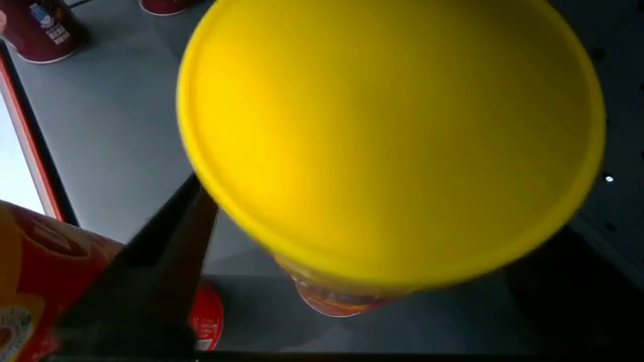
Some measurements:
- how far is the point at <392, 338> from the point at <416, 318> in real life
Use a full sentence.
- The Euclidean distance from the point at <416, 318> to the point at <392, 338> measures 0.9in.
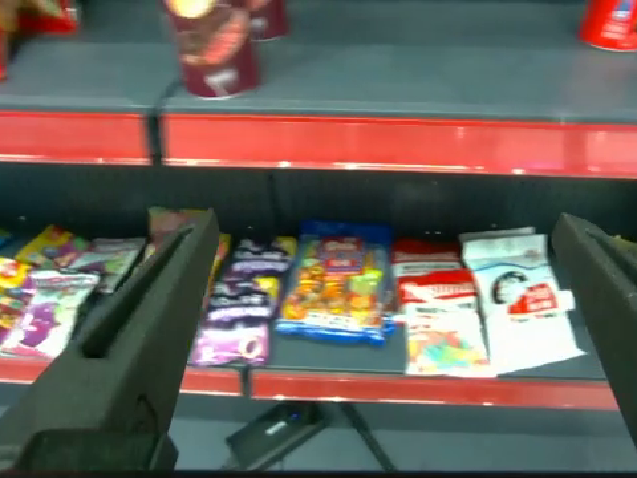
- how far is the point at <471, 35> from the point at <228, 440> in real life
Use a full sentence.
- The Euclidean distance from the point at <228, 440> to the point at <471, 35> measures 34.5in.
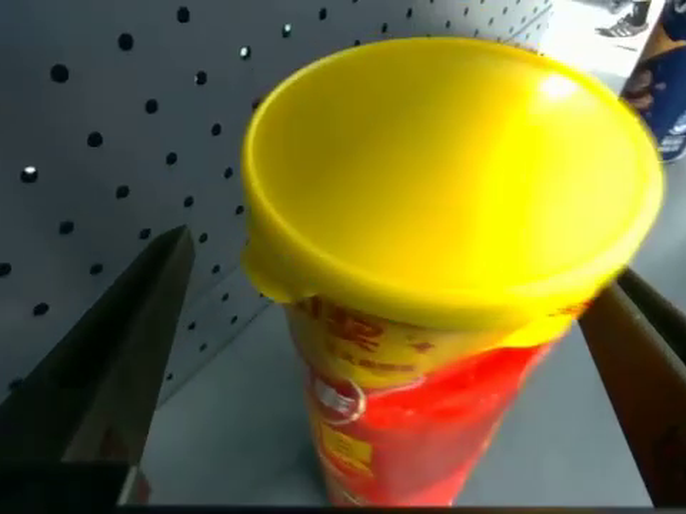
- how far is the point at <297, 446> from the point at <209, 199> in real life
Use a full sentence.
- The Euclidean distance from the point at <209, 199> to the point at <297, 446> measures 5.5in.
